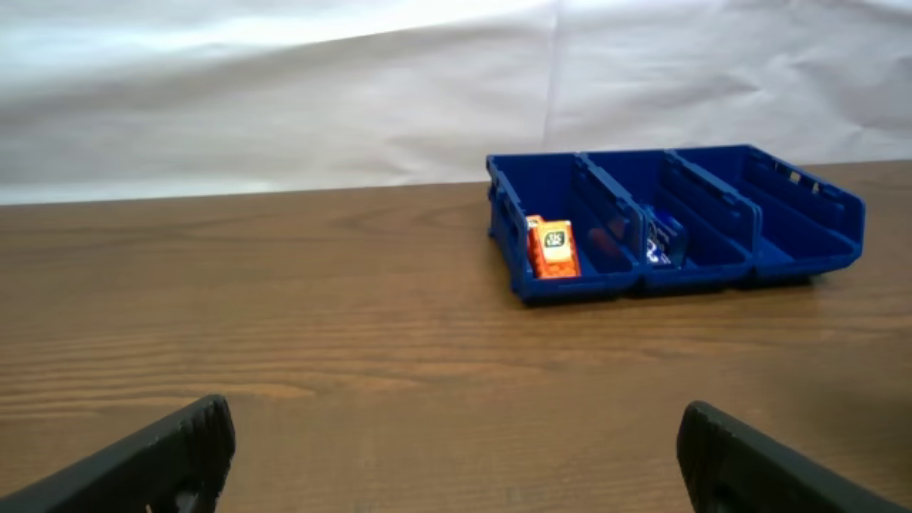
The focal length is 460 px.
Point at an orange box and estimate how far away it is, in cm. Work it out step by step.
Pixel: (552, 242)
Edges: (529, 249), (574, 246)
Apparent size = sqrt((574 - 529)^2 + (249 - 246)^2) = 45 px
Real size ≈ 4.0 cm
Depth = focal length * real size / apparent size = 460 * 4.0 / 45 = 40.9 cm
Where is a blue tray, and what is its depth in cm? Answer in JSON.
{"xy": [774, 223], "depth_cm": 46.6}
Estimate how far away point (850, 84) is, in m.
0.613
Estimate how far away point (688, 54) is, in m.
0.567
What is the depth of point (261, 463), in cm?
27.2
